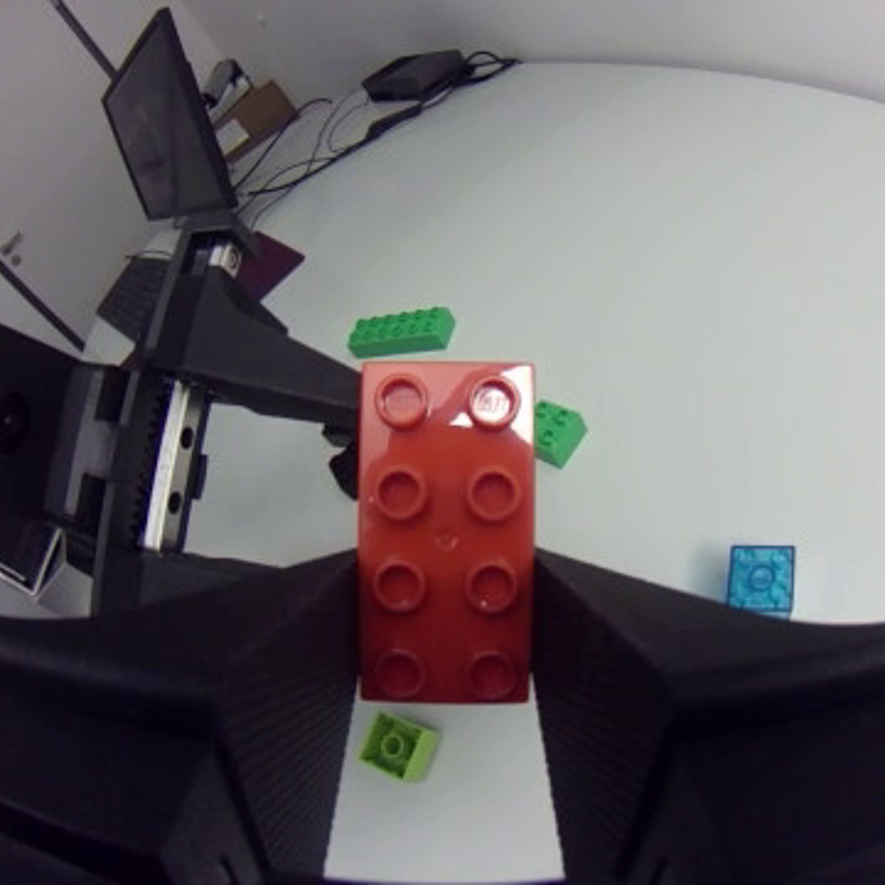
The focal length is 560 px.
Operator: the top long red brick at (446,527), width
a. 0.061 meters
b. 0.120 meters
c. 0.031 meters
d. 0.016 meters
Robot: c
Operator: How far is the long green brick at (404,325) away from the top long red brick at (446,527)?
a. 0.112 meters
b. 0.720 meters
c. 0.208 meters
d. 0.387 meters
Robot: d
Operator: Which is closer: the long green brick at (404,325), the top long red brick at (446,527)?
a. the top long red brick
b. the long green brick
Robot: a
